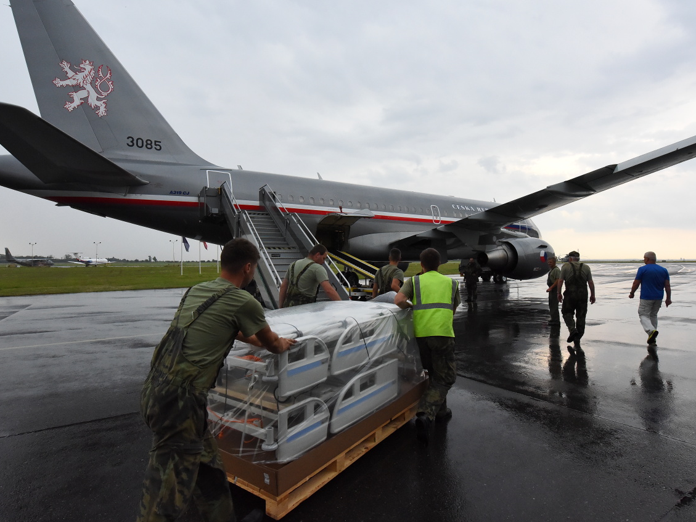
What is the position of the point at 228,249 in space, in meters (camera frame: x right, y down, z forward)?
(-0.76, -0.07, 2.50)

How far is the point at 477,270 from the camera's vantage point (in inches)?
584

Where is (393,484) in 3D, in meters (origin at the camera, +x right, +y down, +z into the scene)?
(0.36, 1.79, 3.04)

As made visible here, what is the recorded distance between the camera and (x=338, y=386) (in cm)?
341

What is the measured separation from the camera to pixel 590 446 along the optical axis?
12.0 feet

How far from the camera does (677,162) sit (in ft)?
36.3

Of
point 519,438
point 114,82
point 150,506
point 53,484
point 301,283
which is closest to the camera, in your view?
point 150,506

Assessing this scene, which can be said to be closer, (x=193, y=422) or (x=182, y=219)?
(x=193, y=422)

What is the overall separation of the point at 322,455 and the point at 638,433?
3.29 m

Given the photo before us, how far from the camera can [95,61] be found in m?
10.6

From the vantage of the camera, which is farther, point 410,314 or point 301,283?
point 301,283

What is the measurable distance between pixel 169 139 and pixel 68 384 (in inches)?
314

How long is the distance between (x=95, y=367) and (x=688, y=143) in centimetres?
1448

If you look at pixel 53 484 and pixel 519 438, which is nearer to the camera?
pixel 53 484

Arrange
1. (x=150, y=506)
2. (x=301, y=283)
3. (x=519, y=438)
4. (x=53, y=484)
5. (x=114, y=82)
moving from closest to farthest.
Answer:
(x=150, y=506) → (x=53, y=484) → (x=519, y=438) → (x=301, y=283) → (x=114, y=82)

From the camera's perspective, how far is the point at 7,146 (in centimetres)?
769

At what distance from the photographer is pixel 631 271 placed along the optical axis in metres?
38.3

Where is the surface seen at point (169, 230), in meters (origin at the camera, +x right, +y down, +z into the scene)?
(-5.33, -0.89, 11.68)

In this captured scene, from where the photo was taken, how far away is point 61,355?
7.54 metres

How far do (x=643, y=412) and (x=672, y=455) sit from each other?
107 cm

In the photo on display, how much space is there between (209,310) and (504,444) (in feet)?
10.1

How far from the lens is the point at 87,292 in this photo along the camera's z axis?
74.4 feet

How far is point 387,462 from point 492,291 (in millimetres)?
16631
